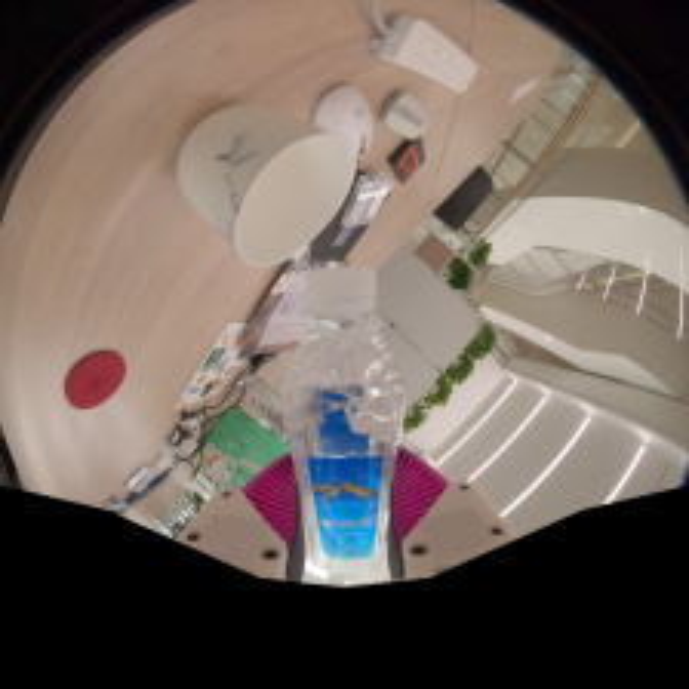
Where in the image do you see the white bucket, and how far from the camera (in m)?
(259, 176), 0.105 m

